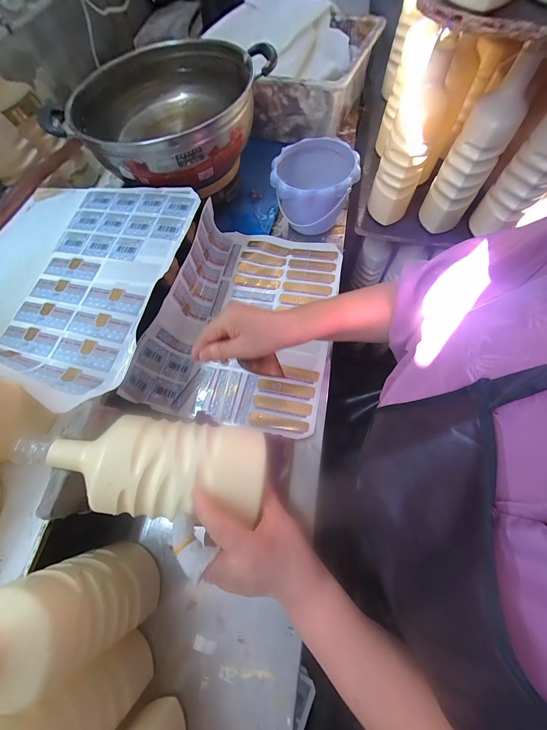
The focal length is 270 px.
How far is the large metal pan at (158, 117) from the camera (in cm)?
51.9
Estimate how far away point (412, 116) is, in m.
0.40
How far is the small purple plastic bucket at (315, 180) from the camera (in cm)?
53.6
